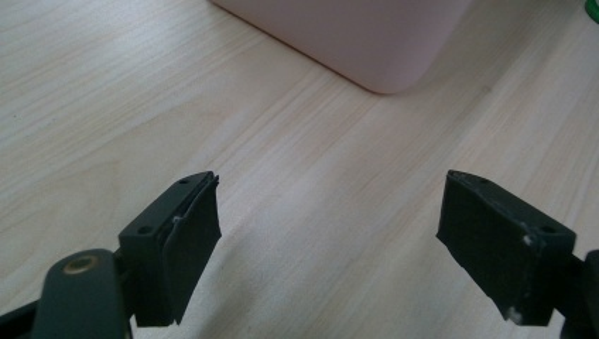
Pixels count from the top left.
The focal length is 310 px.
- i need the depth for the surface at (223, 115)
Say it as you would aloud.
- fifteen centimetres
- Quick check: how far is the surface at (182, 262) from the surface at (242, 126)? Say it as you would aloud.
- nine centimetres
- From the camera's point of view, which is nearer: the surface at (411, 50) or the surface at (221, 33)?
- the surface at (411, 50)
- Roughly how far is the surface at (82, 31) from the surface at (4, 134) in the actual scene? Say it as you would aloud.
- seven centimetres
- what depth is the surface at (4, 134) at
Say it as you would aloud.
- fourteen centimetres
